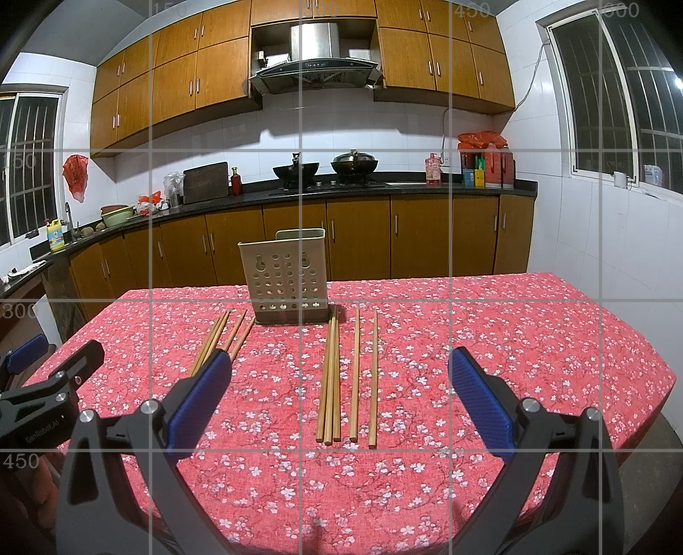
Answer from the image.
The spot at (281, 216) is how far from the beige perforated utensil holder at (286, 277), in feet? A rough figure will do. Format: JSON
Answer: {"result_ft": 4}
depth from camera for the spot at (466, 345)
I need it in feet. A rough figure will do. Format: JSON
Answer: {"result_ft": 1}
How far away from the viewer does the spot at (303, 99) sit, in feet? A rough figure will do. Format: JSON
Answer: {"result_ft": 6}
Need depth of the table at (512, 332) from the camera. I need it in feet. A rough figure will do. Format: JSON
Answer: {"result_ft": 1}
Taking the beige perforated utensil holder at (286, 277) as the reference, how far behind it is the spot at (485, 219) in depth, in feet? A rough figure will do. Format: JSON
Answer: {"result_ft": 4}
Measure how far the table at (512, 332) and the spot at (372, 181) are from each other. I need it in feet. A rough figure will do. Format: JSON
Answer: {"result_ft": 6}
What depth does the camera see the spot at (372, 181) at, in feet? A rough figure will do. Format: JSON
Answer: {"result_ft": 6}
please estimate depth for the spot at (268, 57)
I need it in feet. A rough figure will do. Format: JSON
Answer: {"result_ft": 5}
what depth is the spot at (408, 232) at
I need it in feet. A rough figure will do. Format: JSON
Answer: {"result_ft": 5}
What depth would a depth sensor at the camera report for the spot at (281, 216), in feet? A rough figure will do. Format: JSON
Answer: {"result_ft": 5}
